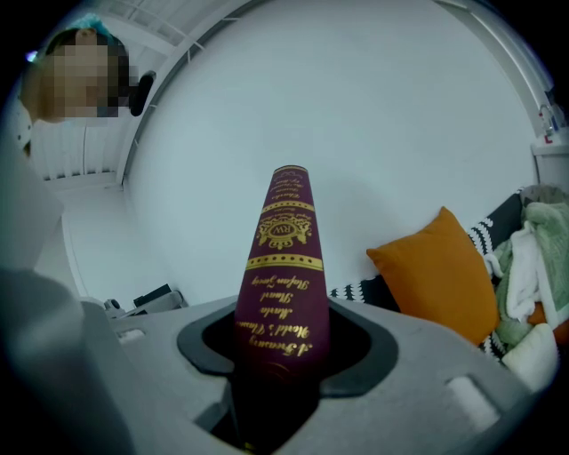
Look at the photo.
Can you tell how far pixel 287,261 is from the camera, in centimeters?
The depth is 8.3 cm.
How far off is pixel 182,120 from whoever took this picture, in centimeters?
Depth: 61.9 cm.
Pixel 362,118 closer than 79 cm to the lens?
Yes
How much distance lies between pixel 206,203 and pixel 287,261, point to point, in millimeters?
It's about 760 mm.
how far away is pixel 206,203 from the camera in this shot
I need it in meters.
Around 0.683 m.
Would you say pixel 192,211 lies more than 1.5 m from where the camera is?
No
